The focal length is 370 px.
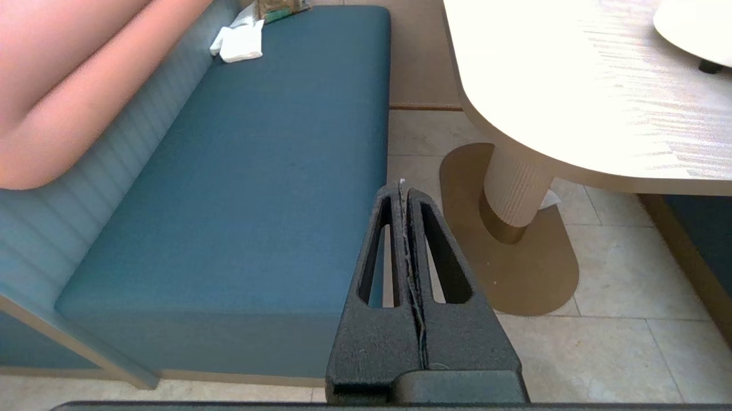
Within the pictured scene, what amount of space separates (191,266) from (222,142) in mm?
284

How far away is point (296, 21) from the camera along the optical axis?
1.08m

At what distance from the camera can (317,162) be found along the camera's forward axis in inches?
27.04

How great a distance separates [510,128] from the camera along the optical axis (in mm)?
375

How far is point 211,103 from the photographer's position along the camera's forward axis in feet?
2.72

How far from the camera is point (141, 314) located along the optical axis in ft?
1.71

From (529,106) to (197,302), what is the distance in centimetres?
49.6

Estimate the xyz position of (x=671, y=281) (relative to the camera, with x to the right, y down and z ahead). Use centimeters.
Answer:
(84.2, 19.8, 101.7)

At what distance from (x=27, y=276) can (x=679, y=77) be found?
848 millimetres

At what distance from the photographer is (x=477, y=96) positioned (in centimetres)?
41.1

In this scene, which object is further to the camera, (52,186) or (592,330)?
(592,330)

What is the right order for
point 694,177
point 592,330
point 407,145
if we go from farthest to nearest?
point 407,145, point 592,330, point 694,177

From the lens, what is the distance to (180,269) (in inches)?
21.79

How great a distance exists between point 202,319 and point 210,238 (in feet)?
0.41

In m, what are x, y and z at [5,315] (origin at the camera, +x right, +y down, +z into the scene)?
(-0.514, 0.150, 0.523)

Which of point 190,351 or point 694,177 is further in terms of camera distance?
point 190,351

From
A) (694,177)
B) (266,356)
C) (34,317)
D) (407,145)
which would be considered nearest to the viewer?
(694,177)

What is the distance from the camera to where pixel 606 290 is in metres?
1.00

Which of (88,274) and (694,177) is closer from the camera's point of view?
(694,177)

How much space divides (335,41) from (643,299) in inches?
42.42

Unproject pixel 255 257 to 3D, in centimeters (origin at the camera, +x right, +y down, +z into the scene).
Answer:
(-16.8, 7.2, 56.0)

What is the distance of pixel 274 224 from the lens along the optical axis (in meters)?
0.60

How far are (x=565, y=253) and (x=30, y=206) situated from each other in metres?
1.19
